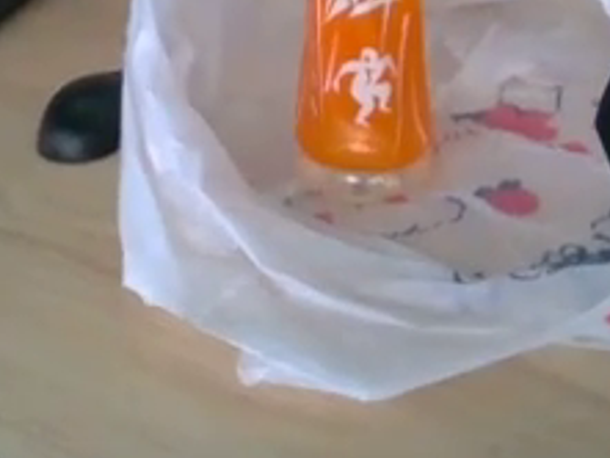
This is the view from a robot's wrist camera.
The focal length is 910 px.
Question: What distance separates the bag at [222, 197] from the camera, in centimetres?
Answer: Approx. 37.5 cm

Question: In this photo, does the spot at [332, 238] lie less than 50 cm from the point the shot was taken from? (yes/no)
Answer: Yes

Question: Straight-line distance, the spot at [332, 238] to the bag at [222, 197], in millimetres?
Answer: Approx. 57 mm

